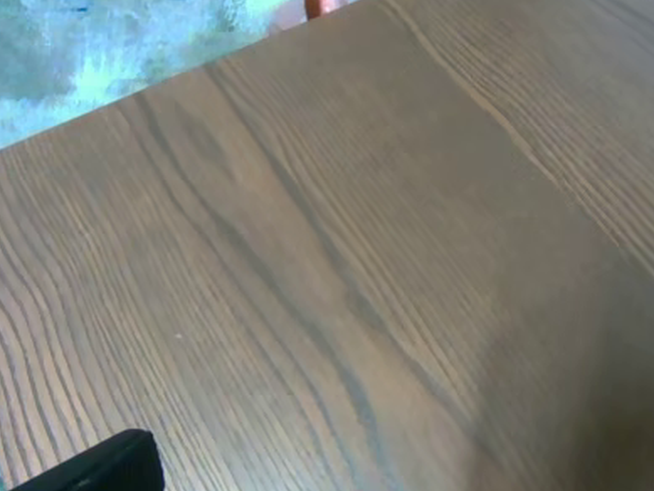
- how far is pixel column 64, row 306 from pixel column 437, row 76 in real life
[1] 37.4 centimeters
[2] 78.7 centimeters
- 1
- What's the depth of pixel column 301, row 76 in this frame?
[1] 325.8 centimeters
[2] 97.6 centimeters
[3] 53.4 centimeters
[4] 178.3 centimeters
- 3
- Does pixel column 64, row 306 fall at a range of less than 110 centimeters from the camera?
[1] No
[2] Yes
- 2
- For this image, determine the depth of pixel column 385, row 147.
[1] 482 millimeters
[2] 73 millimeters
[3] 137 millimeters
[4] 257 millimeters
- 1
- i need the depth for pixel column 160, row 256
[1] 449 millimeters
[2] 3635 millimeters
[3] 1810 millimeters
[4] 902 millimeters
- 1
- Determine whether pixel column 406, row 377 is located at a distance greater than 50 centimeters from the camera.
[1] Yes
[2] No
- 2
